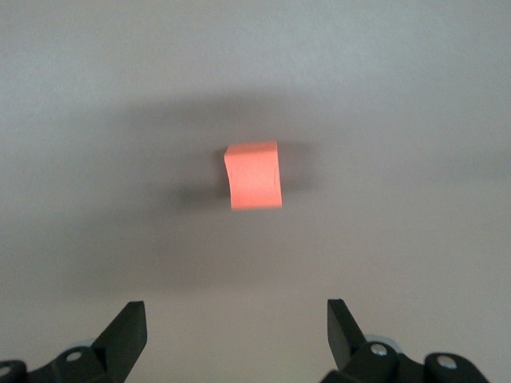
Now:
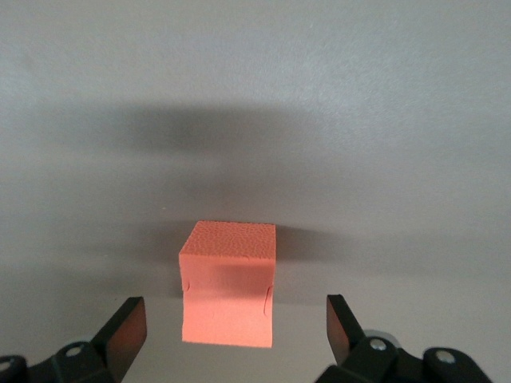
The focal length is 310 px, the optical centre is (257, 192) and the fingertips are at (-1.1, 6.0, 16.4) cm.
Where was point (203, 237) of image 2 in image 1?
[235, 148]
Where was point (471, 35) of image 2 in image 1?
out of view
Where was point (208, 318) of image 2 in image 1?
[246, 193]
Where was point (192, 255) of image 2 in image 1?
[231, 156]
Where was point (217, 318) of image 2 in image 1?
[251, 192]
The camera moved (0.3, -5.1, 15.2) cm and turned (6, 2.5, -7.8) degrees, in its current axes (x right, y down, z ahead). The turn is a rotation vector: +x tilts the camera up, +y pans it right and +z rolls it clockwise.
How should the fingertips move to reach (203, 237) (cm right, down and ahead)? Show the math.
In image 1: (235, 148)
Lens distortion: small
With the camera's turn undone = (235, 148) rotated by (-6, -2.5, 7.8) degrees = (226, 177)
Disparity in y = 177 - 237 = -60 px
Pixels from centre = 177 - 192 = -15 px
Depth = (focal length * move down - pixels from centre * move ahead) / disparity = (310 * (-5.1) - (-15) * 15.2) / (-60) = (-1581 - (-228)) / (-60) = -1353 / (-60) = 22.6 cm
Right of the camera = (x - centre x) * depth / focal length = (203 - 257) * 22.6 / 310 = -3.9 cm
Down from the camera = (y - centre y) * depth / focal length = (237 - 192) * 22.6 / 310 = 3.3 cm
From the fingertips = (right, down, depth) - fingertips = (-3.9, 3.3, 22.6) - (-1.1, 6.0, 16.4) = (-2.8, -2.7, 6.2) cm
Between the fingers? no
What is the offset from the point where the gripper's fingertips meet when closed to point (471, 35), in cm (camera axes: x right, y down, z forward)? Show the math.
In image 1: out of view, so can't triangulate
Depth by eye: about 20.7 cm
Right of the camera: about 14.5 cm
Down from the camera: about -10.6 cm
From the fingertips = (right, down, depth) - fingertips = (14.5, -10.6, 20.7) - (-1.1, 6.0, 16.4) = (15.6, -16.6, 4.3) cm
Between the fingers? no
